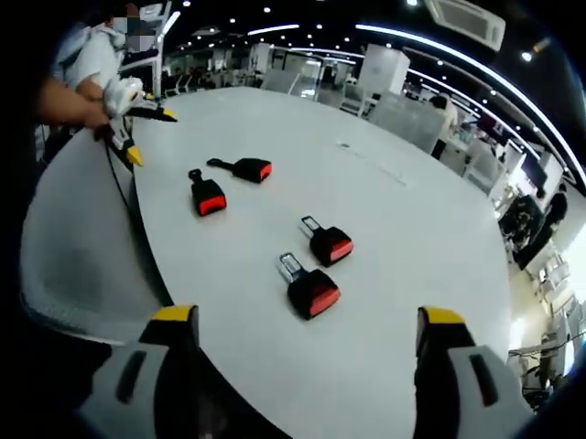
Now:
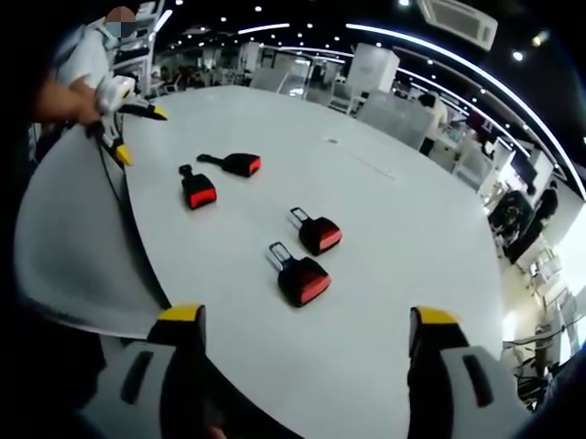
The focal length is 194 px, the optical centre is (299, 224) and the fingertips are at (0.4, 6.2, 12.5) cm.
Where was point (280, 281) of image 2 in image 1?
[290, 293]
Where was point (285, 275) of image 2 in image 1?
[295, 287]
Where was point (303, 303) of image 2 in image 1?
[312, 315]
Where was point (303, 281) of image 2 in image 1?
[313, 293]
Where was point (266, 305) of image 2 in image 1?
[275, 317]
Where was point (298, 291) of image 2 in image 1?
[307, 303]
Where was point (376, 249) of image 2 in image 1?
[387, 259]
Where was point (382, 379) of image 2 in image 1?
[388, 385]
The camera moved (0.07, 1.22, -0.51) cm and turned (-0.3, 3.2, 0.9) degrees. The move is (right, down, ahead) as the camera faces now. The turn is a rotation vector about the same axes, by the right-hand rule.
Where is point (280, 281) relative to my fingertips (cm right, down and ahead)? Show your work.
Same point in image 1: (290, 293)
Lens distortion: too large to triangulate
Depth by eye ≈ 21.9 cm
Right of the camera ≈ -2.2 cm
Down from the camera ≈ 6.6 cm
From the fingertips = (right, down, depth) - fingertips = (-2.2, 6.6, 21.9) - (0.4, 6.2, 12.5) = (-2.6, 0.4, 9.4) cm
Between the fingers? no
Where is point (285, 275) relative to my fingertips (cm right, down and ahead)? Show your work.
Same point in image 1: (295, 287)
Lens distortion: too large to triangulate
Depth by eye ≈ 21.8 cm
Right of the camera ≈ -1.6 cm
Down from the camera ≈ 5.9 cm
From the fingertips = (right, down, depth) - fingertips = (-1.6, 5.9, 21.8) - (0.4, 6.2, 12.5) = (-2.0, -0.3, 9.3) cm
Between the fingers? no
